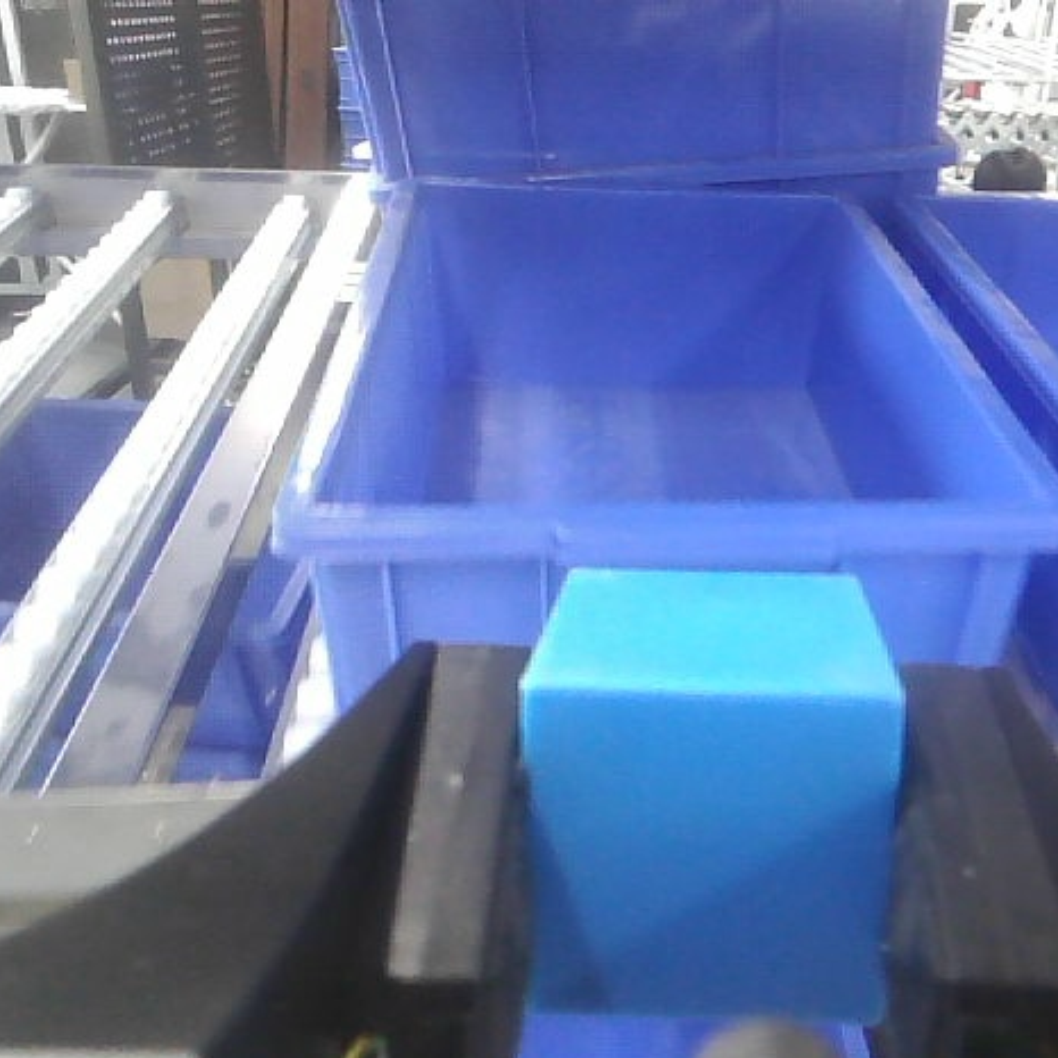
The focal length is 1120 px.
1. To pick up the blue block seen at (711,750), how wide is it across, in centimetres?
3.3 cm
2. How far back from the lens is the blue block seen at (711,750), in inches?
It's roughly 3.9 in from the lens.
